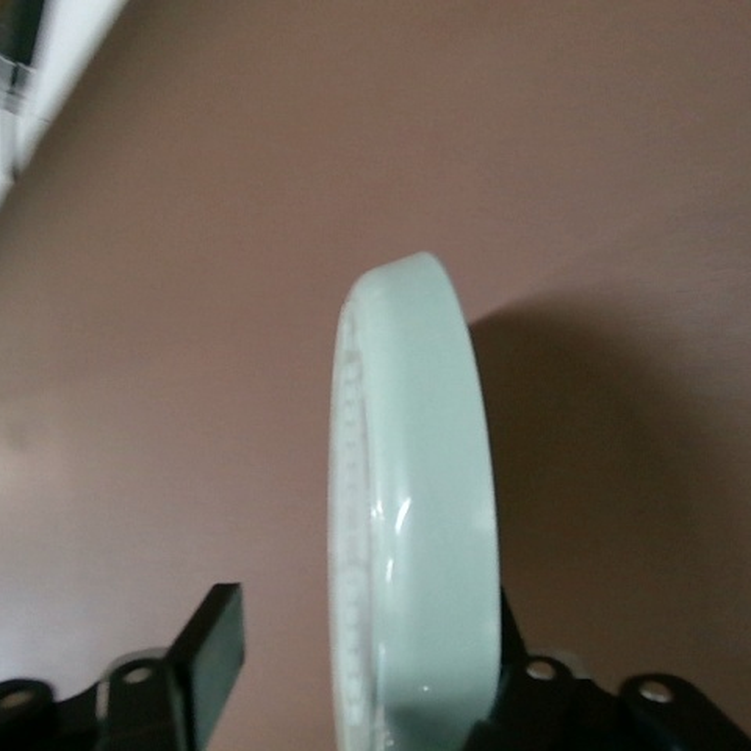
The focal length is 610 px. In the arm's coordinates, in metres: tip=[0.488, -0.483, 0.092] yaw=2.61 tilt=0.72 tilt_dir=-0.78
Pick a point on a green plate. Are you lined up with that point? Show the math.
Green plate: at (410, 517)
Where the gripper would land if lowered straight down: (523, 552)
Offset right in the picture ≈ 0.043 m (measured in the arm's xy plane; from this camera angle, the point appears left of the landing spot)
Offset up in the picture ≈ 0.032 m
Picture right, in the arm's axes = (cos(yaw), sin(yaw)) = (cos(2.61), sin(2.61)) = (-0.862, 0.507)
Picture up, in the arm's axes = (-sin(yaw), cos(yaw)) = (-0.507, -0.862)
Move = offset right × picture right + offset up × picture up = 0.043 × (-0.862, 0.507) + 0.032 × (-0.507, -0.862) = (-0.053, -0.006) m
New position = tip + move = (0.488, -0.483) + (-0.053, -0.006) = (0.435, -0.489) m
Distance to move = √((-0.053)² + (-0.006)²) = 0.053 m
Lined up (within 0.02 m)? 0.053 ≥ 0.02, so no
